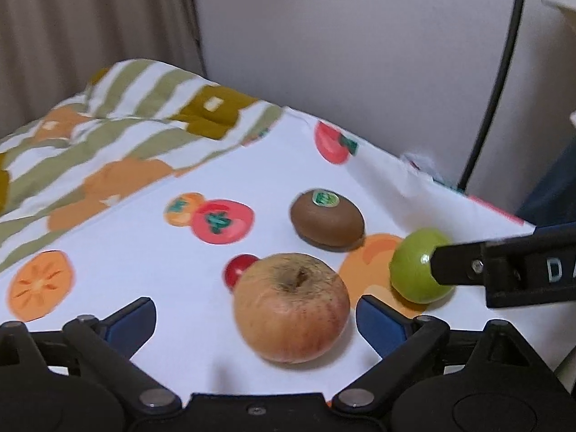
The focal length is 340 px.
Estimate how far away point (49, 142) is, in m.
0.769
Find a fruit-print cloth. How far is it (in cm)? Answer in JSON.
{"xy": [172, 362], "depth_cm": 22.4}
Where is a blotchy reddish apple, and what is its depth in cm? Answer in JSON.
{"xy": [292, 308], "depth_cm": 18.1}
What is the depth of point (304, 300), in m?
0.183
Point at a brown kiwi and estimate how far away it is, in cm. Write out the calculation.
Position in the image: (328, 219)
Endpoints: (292, 202), (363, 239)
Apparent span = sqrt((363 - 292)^2 + (239 - 202)^2) = 80 px
Actual span ≈ 6.8 cm
Distance = focal length * actual span / apparent span = 340 * 6.8 / 80 = 28.9 cm
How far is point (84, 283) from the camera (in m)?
0.280
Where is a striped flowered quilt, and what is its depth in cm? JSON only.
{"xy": [36, 164], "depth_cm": 69.4}
